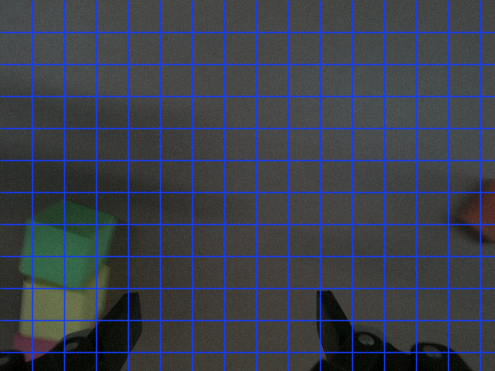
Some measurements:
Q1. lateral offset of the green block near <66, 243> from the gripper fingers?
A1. Left: 16.0 cm.

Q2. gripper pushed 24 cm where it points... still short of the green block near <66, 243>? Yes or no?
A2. No.

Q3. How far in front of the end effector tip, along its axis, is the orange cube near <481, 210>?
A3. Roughly 16.6 cm.

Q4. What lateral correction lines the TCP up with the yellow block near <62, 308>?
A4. Left: 17.2 cm.

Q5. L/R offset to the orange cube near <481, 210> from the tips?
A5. Right: 27.1 cm.

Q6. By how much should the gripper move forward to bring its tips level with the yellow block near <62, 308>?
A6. Roughly 12.2 cm.

